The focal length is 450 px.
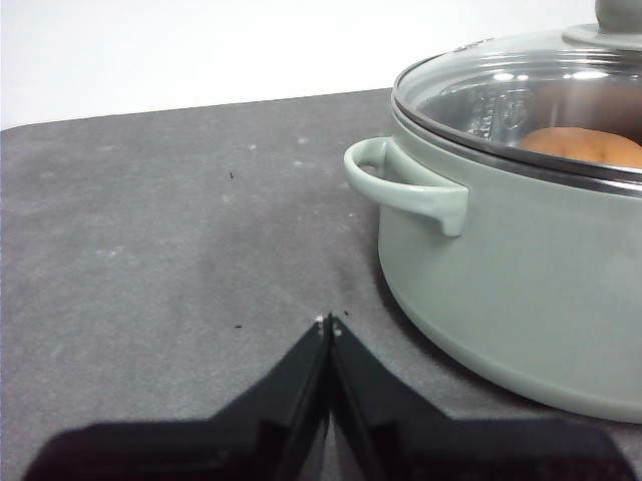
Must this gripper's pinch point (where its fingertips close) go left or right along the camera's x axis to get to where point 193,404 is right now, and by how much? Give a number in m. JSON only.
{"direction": "left", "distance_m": 0.077}

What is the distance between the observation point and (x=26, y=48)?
640 millimetres

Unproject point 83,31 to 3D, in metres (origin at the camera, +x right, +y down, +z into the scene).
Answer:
(-0.345, -0.296, 0.644)

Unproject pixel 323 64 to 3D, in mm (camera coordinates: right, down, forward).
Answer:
(-8, -286, 739)

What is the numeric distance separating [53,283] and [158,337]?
119mm

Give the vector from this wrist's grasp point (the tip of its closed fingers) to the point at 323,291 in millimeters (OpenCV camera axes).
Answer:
(-4, 10, 203)

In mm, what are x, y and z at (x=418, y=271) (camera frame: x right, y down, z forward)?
(50, 17, 254)

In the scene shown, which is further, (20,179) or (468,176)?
(20,179)

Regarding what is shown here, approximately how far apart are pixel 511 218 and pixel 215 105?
61.9 cm

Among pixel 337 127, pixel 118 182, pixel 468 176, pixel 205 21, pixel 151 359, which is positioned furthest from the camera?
pixel 205 21

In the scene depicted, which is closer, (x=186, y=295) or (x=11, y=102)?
(x=186, y=295)

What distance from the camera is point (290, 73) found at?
28.95 inches

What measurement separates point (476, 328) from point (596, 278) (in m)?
0.065

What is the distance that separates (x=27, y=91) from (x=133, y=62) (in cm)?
15.9

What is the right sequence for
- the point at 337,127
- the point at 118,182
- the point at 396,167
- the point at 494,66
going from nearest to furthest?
the point at 396,167
the point at 494,66
the point at 118,182
the point at 337,127

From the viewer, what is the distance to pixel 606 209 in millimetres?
173

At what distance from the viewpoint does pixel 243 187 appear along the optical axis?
0.480 meters

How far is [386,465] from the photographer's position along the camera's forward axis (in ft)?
0.202

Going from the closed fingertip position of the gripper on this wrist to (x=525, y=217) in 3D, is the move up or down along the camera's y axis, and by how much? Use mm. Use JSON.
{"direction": "up", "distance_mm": 37}

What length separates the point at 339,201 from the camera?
0.444 meters

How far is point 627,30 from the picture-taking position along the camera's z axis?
22.4 centimetres

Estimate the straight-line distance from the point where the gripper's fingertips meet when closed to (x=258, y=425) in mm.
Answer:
76

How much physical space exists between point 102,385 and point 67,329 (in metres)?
0.065

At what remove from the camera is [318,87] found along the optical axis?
758 millimetres

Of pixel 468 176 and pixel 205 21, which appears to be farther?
pixel 205 21

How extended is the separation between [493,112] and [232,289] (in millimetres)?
230

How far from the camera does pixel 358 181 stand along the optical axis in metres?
0.223
